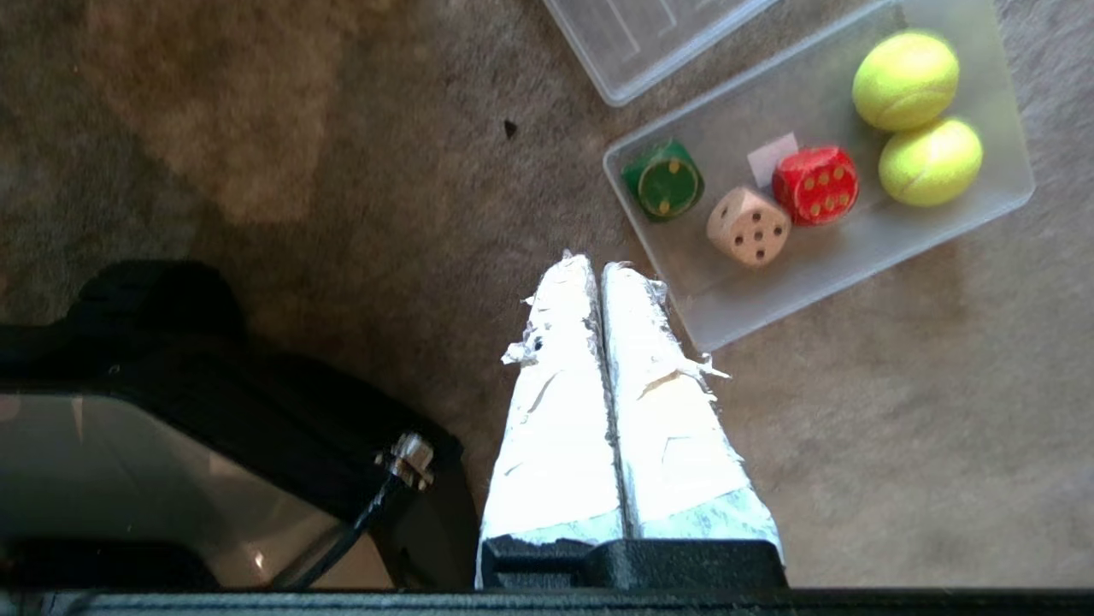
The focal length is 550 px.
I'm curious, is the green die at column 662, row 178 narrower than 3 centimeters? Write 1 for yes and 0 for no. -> 0
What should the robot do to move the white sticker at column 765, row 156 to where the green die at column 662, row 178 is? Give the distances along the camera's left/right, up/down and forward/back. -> 9.3 centimeters to the left, 2.8 centimeters down, 4.2 centimeters back.
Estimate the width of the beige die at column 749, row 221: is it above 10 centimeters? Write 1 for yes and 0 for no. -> 0
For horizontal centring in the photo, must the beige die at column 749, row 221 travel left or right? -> Left.
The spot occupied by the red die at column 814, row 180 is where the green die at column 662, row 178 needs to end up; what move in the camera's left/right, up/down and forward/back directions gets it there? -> 11.5 centimeters to the right, 0.1 centimeters down, 0.1 centimeters forward.
